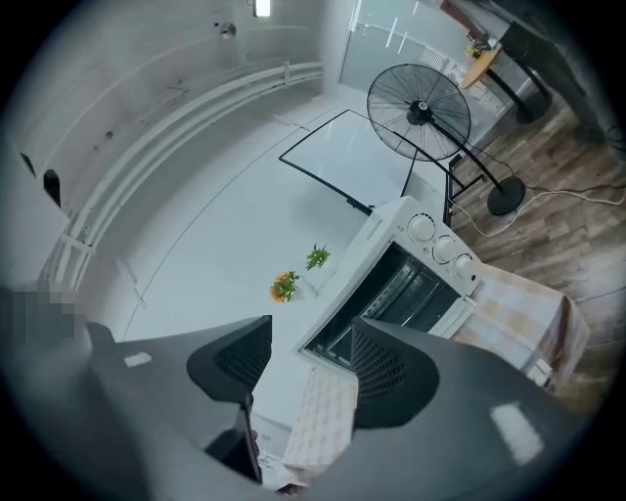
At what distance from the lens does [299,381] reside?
79.3 cm

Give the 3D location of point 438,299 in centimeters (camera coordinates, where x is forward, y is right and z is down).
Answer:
(27.1, 29.0, 12.5)

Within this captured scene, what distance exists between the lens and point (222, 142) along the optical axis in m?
1.251

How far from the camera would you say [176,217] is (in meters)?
0.962

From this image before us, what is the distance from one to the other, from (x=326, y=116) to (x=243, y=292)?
2138 millimetres

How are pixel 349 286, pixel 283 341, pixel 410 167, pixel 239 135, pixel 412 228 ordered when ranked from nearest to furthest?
pixel 412 228
pixel 349 286
pixel 283 341
pixel 410 167
pixel 239 135

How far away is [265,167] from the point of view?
118.5 centimetres

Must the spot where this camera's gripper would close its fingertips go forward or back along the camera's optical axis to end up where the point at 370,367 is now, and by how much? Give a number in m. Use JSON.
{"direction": "back", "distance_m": 0.038}

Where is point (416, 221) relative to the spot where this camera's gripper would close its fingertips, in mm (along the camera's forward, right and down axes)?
(95, 167, -91)

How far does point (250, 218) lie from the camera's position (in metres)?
1.036

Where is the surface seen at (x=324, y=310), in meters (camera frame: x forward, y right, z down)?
(0.271, 0.021, 0.125)

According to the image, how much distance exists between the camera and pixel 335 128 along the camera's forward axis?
3.439 feet

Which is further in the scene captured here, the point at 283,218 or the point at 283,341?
the point at 283,218

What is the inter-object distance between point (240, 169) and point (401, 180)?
1.337 m

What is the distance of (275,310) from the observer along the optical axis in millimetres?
898

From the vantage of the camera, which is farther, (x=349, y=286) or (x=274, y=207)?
(x=274, y=207)

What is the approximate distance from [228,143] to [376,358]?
189.0 cm

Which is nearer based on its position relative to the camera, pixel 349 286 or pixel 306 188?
pixel 349 286

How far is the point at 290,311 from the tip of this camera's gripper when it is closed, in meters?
0.899

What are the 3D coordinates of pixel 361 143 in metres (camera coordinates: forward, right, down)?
(1.032, 0.392, -0.835)

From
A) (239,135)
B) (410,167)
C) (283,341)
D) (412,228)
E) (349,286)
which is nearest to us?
(412,228)

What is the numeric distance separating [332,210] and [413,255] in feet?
3.128

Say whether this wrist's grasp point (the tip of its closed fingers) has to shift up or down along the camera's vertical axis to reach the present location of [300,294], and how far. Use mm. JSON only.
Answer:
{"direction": "down", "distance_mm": 93}

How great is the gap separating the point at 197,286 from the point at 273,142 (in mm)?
1455

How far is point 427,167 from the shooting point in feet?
4.016

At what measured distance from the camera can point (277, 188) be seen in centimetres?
113.6

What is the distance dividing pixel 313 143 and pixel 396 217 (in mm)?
1031
